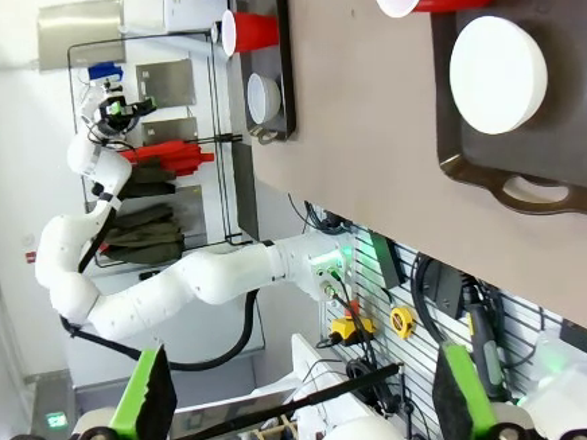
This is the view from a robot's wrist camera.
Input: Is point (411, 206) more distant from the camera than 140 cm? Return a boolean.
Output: false
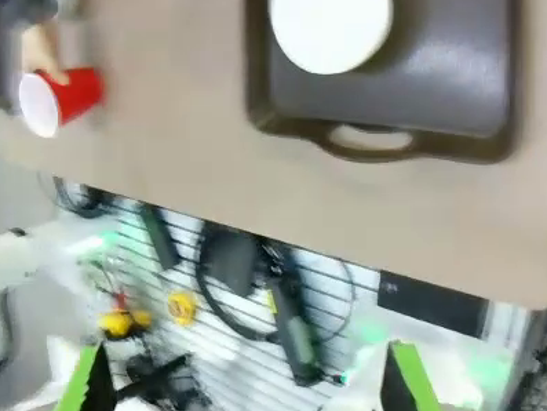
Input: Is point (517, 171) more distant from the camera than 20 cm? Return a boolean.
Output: true
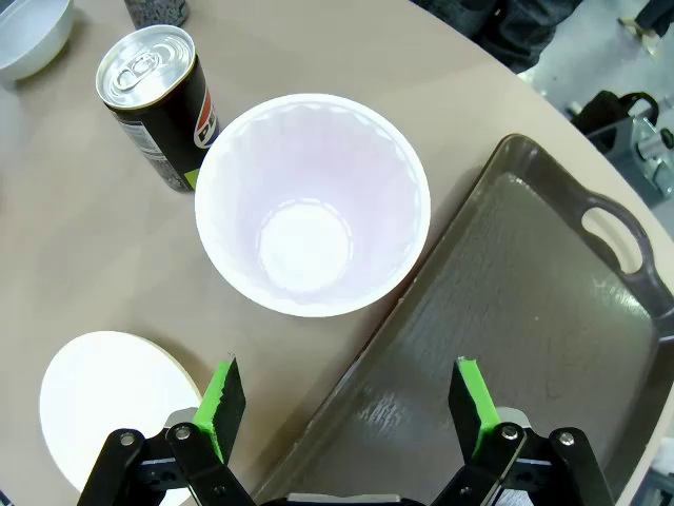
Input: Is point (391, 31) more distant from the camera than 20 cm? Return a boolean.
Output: true
